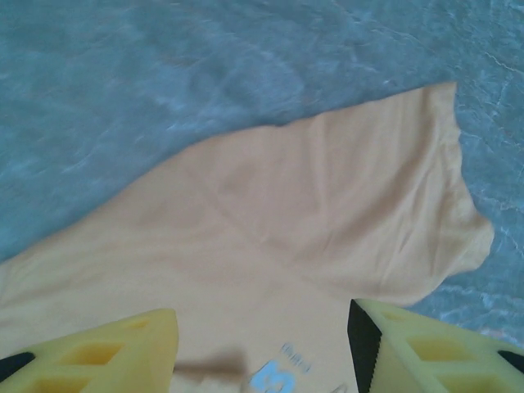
- Still short of the tan shirt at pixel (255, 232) after the jaws advance 72 mm straight ahead?
A. No
B. Yes
- B
- How far sideways must you move the gripper to be aligned with the tan shirt?
- 4 mm left.
